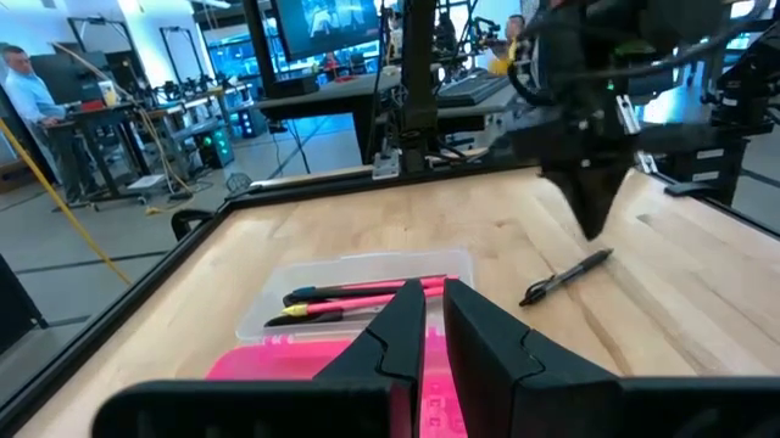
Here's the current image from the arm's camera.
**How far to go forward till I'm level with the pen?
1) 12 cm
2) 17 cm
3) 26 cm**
3

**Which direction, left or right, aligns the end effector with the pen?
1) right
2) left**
1

